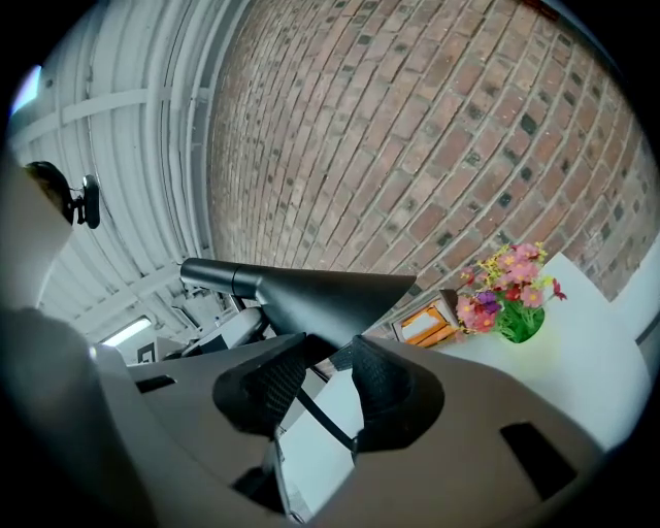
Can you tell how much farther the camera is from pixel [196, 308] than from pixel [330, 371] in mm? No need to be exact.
922 mm.
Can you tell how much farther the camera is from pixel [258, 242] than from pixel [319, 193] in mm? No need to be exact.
371 mm.
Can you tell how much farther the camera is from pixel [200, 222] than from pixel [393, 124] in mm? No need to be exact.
1052 mm.
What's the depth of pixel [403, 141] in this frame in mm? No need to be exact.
306 mm.
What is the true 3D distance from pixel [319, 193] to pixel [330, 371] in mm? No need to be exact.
1233 mm.
